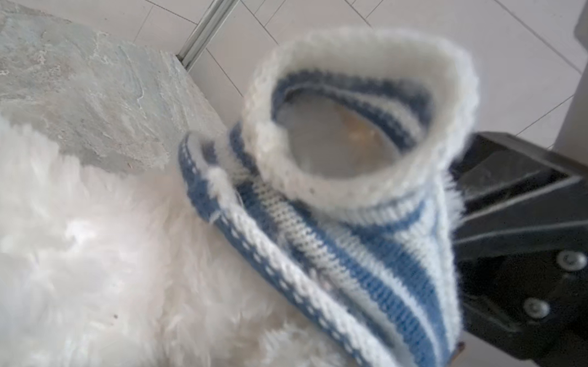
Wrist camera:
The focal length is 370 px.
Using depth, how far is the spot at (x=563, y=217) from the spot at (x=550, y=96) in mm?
590 mm
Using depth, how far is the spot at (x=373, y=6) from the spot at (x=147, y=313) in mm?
737 mm
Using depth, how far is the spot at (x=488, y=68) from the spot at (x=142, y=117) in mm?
544 mm
